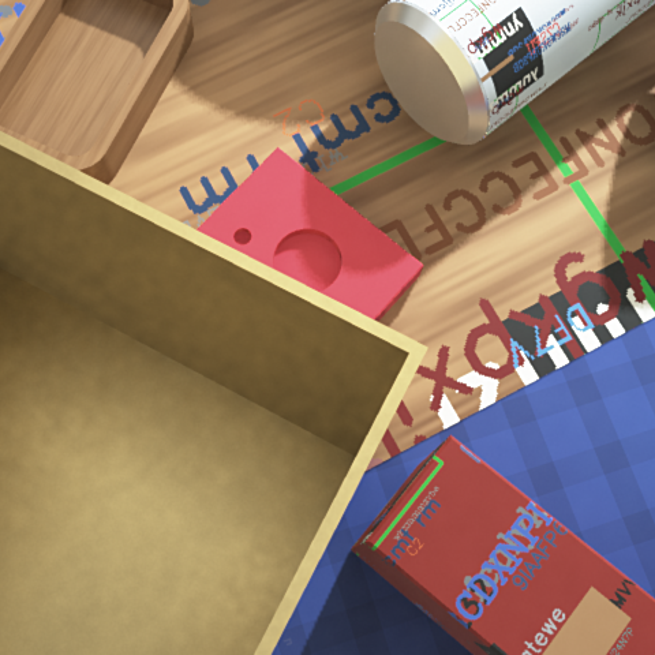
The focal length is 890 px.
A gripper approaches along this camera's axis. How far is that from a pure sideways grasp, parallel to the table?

74°

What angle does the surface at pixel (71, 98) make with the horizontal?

0°

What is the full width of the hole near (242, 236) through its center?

0.6 centimetres

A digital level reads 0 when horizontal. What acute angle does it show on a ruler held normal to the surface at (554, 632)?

90°

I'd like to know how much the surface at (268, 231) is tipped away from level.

0°

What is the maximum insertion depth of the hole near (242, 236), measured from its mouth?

0.3 centimetres

